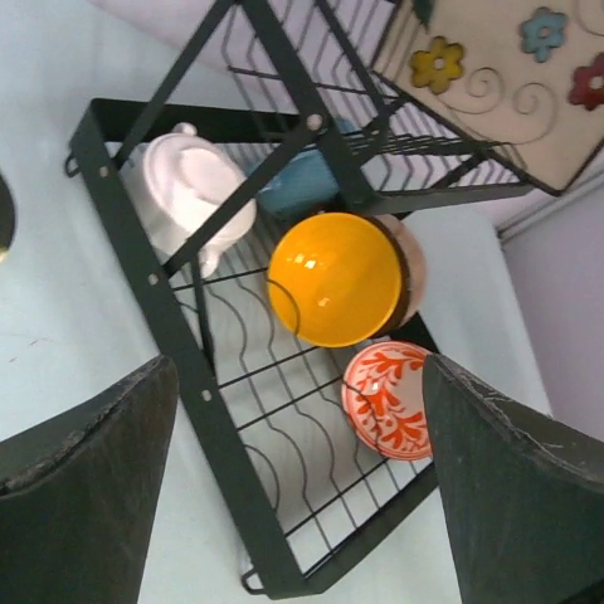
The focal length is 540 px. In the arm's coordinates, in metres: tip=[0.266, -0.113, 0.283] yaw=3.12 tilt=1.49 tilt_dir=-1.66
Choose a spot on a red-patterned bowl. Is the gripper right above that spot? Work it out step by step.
Red-patterned bowl: at (381, 378)
Where the gripper would land: (26, 529)
Offset right in the picture ≈ 0.280 m
Offset up in the picture ≈ 0.168 m
Picture right, in the arm's axes = (cos(yaw), sin(yaw)) = (cos(3.12), sin(3.12)) = (-1.000, 0.022)
Picture up, in the arm's axes = (-sin(yaw), cos(yaw)) = (-0.022, -1.000)
Move = offset right × picture right + offset up × picture up = 0.280 × (-1.000, 0.022) + 0.168 × (-0.022, -1.000) = (-0.284, -0.162) m
Goal = tip + move = (0.266, -0.113) + (-0.284, -0.162) = (-0.018, -0.275) m
Distance to move = √((-0.284)² + (-0.162)²) = 0.327 m
Lined up (within 0.02 m)? 0.327 ≥ 0.02, so no
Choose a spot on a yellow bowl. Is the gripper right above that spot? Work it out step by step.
Yellow bowl: at (334, 264)
Where the gripper would land: (26, 529)
Offset right in the picture ≈ 0.195 m
Offset up in the picture ≈ 0.251 m
Picture right, in the arm's axes = (cos(yaw), sin(yaw)) = (cos(3.12), sin(3.12)) = (-1.000, 0.022)
Picture up, in the arm's axes = (-sin(yaw), cos(yaw)) = (-0.022, -1.000)
Move = offset right × picture right + offset up × picture up = 0.195 × (-1.000, 0.022) + 0.251 × (-0.022, -1.000) = (-0.201, -0.247) m
Goal = tip + move = (0.266, -0.113) + (-0.201, -0.247) = (0.065, -0.360) m
Distance to move = √((-0.201)² + (-0.247)²) = 0.318 m
Lined up (within 0.02 m)? 0.318 ≥ 0.02, so no
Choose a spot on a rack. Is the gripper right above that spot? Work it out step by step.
Rack: at (318, 496)
Where the gripper would land: (26, 529)
Offset right in the picture ≈ 0.215 m
Offset up in the picture ≈ 0.049 m
Picture right, in the arm's axes = (cos(yaw), sin(yaw)) = (cos(3.12), sin(3.12)) = (-1.000, 0.022)
Picture up, in the arm's axes = (-sin(yaw), cos(yaw)) = (-0.022, -1.000)
Move = offset right × picture right + offset up × picture up = 0.215 × (-1.000, 0.022) + 0.049 × (-0.022, -1.000) = (-0.216, -0.044) m
Goal = tip + move = (0.266, -0.113) + (-0.216, -0.044) = (0.050, -0.157) m
Distance to move = √((-0.216)² + (-0.044)²) = 0.220 m
Lined up (within 0.02 m)? 0.220 ≥ 0.02, so no
